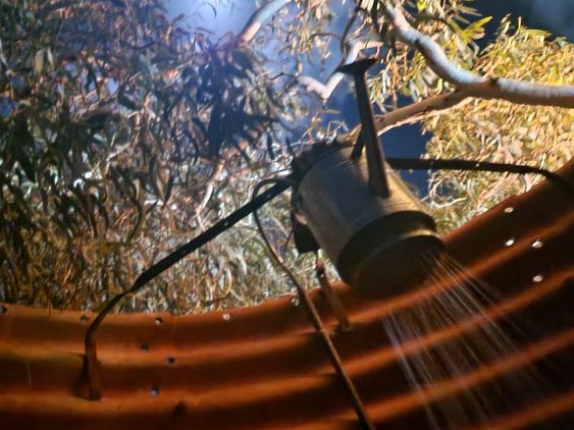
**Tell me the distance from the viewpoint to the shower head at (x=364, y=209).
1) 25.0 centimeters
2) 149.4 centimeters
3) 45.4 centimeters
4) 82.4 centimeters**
4

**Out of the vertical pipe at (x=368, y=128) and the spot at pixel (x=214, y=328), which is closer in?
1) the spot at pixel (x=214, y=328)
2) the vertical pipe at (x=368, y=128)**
2

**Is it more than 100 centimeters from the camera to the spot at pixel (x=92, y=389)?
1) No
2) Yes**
1

